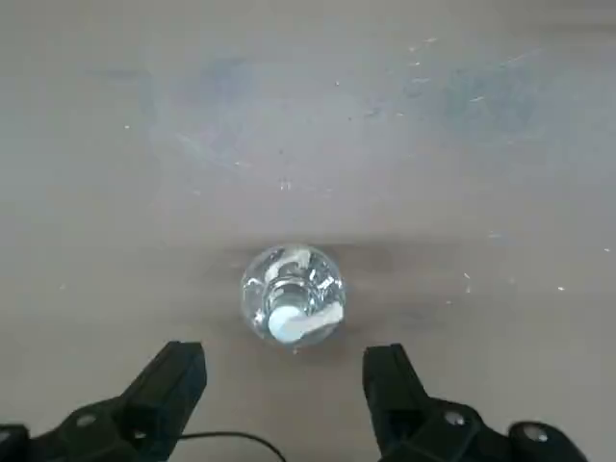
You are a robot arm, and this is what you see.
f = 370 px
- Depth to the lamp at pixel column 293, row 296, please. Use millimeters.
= 247
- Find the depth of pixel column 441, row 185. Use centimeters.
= 31.0
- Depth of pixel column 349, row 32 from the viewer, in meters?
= 0.296
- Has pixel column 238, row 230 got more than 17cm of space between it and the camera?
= yes
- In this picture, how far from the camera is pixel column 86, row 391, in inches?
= 12.9
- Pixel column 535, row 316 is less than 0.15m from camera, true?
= no
